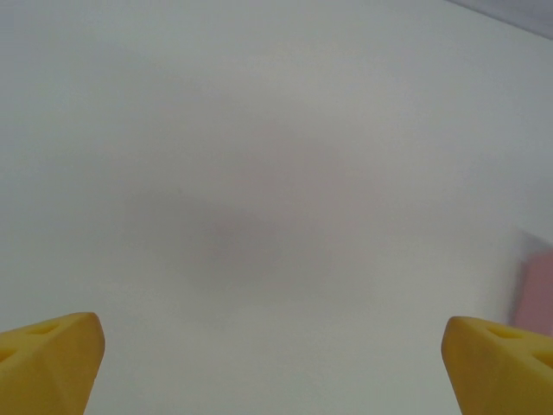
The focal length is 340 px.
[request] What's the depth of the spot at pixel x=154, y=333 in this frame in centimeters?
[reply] Approximately 21.4 centimeters.
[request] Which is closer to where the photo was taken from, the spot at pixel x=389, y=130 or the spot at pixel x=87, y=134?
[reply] It looks like the spot at pixel x=87, y=134 is nearer.
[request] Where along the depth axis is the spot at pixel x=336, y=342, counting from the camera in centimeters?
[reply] Roughly 23.6 centimeters.
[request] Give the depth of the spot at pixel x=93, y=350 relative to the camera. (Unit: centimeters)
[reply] That's 8.9 centimeters.
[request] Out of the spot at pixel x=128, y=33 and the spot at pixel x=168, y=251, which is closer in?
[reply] The spot at pixel x=168, y=251 is nearer.
